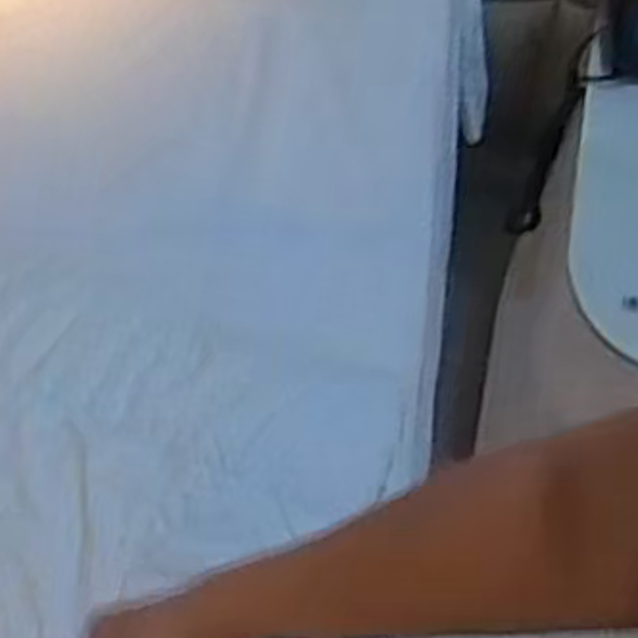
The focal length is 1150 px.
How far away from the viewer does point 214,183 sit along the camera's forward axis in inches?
55.49

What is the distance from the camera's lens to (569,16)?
4.634ft

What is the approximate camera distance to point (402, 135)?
55.71 inches

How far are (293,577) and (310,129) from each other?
914mm

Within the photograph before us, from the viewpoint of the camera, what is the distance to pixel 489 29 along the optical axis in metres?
1.380

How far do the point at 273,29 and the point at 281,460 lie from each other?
2.124 feet

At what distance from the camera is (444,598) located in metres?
0.539

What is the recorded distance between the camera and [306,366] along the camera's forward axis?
0.937m

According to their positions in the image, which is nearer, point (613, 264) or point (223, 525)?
point (223, 525)

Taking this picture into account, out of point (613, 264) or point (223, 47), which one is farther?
point (223, 47)

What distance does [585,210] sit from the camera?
1.086m

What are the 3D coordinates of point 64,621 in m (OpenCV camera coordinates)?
(-0.178, 0.212, 0.785)

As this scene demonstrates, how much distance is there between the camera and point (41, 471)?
0.801 meters

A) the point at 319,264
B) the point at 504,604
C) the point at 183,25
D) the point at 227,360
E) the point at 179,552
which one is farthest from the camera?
the point at 183,25

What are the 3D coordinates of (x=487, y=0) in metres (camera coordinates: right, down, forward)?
(0.192, -0.364, 1.355)

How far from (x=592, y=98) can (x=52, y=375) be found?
601 mm

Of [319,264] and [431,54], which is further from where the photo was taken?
[431,54]

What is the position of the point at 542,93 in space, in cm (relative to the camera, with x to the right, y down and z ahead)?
(28.1, -28.4, 148.8)

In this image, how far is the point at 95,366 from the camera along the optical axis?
0.847 meters

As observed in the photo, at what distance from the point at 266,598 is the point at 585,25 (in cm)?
105.8

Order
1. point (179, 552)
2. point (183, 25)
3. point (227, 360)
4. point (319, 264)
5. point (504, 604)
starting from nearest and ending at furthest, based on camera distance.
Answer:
1. point (504, 604)
2. point (179, 552)
3. point (227, 360)
4. point (319, 264)
5. point (183, 25)

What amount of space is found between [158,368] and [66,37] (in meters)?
0.595

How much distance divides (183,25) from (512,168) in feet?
1.555
